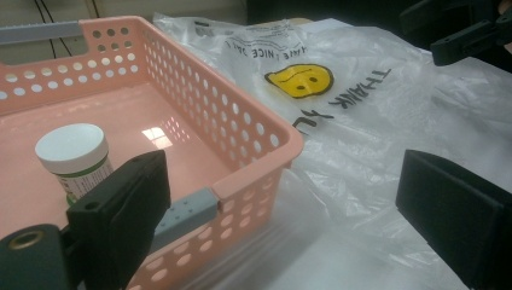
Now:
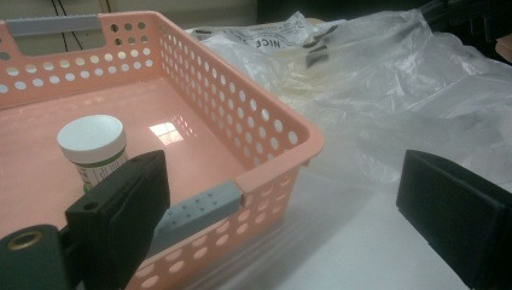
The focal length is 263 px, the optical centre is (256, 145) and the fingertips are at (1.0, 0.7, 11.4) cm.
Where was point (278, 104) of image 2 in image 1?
[259, 107]
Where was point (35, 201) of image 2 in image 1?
[17, 212]
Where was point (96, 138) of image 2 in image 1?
[75, 148]
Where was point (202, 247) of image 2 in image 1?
[185, 253]
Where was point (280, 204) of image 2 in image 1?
[265, 207]
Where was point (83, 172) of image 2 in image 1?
[64, 182]
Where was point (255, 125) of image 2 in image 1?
[238, 128]
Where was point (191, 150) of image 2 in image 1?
[178, 155]
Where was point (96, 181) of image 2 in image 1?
[77, 191]
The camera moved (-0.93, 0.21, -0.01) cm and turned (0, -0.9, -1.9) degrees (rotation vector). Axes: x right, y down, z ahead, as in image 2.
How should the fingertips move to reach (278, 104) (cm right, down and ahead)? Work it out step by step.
In image 1: (259, 107)
Lens distortion: small
Without the rotation = (259, 107) rotated by (0, 0.9, 1.9) degrees = (264, 107)
Shift in x = 264 − 278 = -14 px
Pixels from centre = 264 − 256 = 8 px
Depth = (focal length × move right − pixels from centre × move ahead) / shift = (263 × (-0.93) − 8 × (-0.01)) / (-14) = (-244.59 − (-0.08)) / (-14) = -244.51 / (-14) = 17.5 cm
Right of the camera = (x − centre x) × depth / focal length = (278 − 256) × 17.5 / 263 = 1.5 cm
Down from the camera = (y − centre y) × depth / focal length = (104 − 145) × 17.5 / 263 = -2.7 cm
From the fingertips = (right, down, depth) − fingertips = (1.5, -2.7, 17.5) − (1.0, 0.7, 11.4) = (0.5, -3.4, 6.1) cm
Between the fingers? no
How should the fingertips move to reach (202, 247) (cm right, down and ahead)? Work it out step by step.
In image 1: (185, 253)
Lens distortion: small
Without the rotation = (185, 253) rotated by (0, 0.9, 1.9) degrees = (186, 250)
Shift in x = 186 − 202 = -16 px
Pixels from centre = 186 − 256 = -70 px
Depth = (focal length × move right − pixels from centre × move ahead) / shift = (263 × (-0.93) − (-70) × (-0.01)) / (-16) = (-244.59 − 0.7) / (-16) = -245.29 / (-16) = 15.3 cm
Right of the camera = (x − centre x) × depth / focal length = (202 − 256) × 15.3 / 263 = -3.1 cm
Down from the camera = (y − centre y) × depth / focal length = (247 − 145) × 15.3 / 263 = 5.9 cm
From the fingertips = (right, down, depth) − fingertips = (-3.1, 5.9, 15.3) − (1.0, 0.7, 11.4) = (-4.1, 5.2, 3.9) cm
Between the fingers? no
